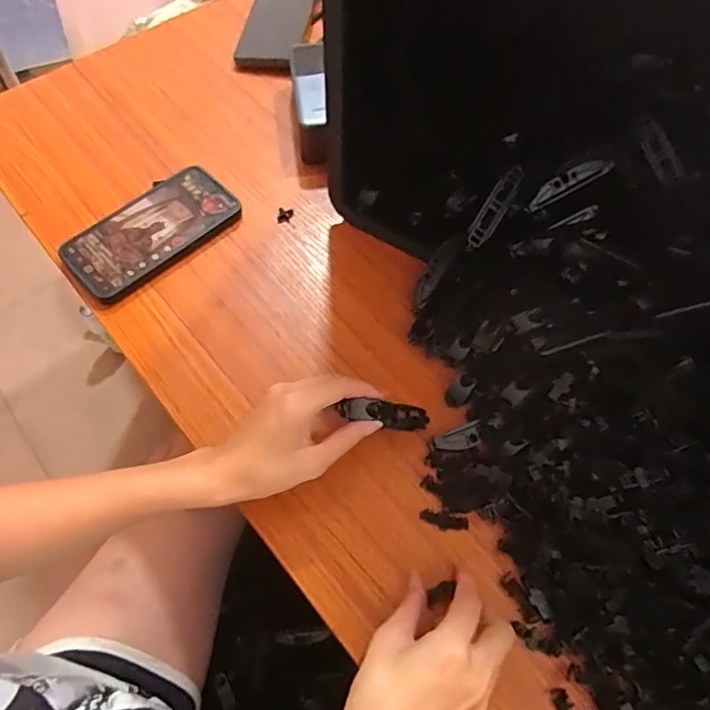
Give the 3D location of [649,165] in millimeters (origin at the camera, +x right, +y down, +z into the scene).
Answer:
(271, -175, 504)

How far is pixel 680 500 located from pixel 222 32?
68.0cm

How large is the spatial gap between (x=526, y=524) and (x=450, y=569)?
63 mm

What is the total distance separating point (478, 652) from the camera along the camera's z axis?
32.0cm

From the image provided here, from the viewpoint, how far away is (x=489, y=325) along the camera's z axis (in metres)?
0.446

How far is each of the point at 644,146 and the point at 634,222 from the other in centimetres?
8.1

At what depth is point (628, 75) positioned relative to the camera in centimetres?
56.3

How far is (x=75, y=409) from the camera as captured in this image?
113.3 centimetres

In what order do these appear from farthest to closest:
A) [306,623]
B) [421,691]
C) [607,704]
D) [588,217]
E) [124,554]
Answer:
1. [306,623]
2. [124,554]
3. [588,217]
4. [607,704]
5. [421,691]

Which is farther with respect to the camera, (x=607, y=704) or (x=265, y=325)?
(x=265, y=325)

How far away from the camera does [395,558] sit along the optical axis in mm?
396

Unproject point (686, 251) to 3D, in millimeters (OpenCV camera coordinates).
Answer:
(294, -92, 486)

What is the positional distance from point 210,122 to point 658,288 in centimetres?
48.1

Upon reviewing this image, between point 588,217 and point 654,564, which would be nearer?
point 654,564

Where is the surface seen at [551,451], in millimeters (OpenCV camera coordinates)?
(143, 70, 399)

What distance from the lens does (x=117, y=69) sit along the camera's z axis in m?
0.646

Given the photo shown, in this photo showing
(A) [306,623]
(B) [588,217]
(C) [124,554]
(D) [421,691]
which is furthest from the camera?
(A) [306,623]

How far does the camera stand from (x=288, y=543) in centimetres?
40.3

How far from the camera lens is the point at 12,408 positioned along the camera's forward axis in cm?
114.3

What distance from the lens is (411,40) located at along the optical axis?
49.2 cm

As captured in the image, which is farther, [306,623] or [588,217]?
[306,623]

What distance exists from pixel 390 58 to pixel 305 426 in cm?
35.5

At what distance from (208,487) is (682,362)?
36.4 cm
